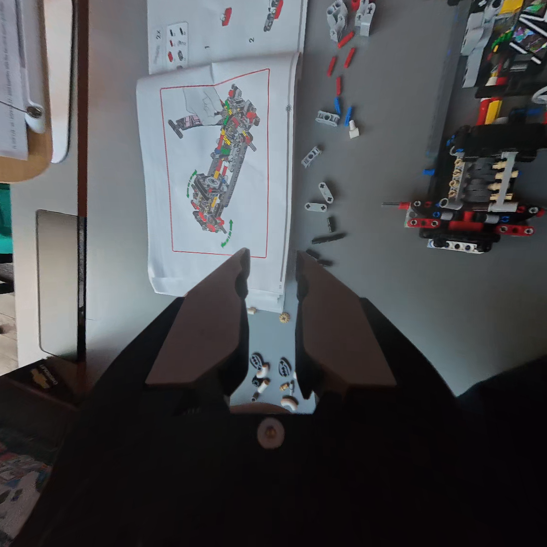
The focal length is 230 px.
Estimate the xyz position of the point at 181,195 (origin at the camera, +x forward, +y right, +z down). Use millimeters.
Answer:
(285, -115, -97)

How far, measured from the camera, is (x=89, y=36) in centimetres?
30.4

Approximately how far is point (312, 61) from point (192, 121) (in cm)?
14.2

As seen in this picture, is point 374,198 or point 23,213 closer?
point 374,198

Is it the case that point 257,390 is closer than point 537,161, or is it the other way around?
point 537,161

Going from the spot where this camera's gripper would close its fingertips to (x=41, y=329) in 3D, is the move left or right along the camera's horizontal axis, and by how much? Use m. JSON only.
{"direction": "left", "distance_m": 0.421}

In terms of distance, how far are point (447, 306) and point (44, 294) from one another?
599 millimetres

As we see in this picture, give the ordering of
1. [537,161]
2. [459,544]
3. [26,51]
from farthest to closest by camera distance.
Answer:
[26,51] > [537,161] > [459,544]

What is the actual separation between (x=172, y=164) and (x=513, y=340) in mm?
405

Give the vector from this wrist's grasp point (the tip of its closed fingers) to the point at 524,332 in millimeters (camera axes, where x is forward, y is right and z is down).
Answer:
(60, 232, 69)

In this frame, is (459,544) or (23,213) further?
(23,213)

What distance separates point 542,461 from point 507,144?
0.24m

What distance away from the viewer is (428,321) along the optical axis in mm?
234

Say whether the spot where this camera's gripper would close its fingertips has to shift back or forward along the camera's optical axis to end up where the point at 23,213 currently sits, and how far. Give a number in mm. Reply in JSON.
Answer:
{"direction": "forward", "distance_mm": 236}

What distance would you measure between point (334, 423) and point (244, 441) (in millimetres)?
20

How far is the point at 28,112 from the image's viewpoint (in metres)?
0.24

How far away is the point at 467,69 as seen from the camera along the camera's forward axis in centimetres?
19.2

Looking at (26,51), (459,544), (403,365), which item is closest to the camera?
(459,544)

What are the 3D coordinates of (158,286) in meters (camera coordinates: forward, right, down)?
(0.322, -0.161, 0.019)

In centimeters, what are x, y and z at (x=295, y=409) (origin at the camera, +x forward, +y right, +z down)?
(28.8, 2.8, 17.1)

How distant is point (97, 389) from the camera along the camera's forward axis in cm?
6.2

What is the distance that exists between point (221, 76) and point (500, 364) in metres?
0.41

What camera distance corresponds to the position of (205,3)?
0.819ft

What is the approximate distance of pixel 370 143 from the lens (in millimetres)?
227

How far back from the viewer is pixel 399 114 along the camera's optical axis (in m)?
0.22

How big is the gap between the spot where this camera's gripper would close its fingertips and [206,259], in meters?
0.16

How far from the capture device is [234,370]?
71 mm
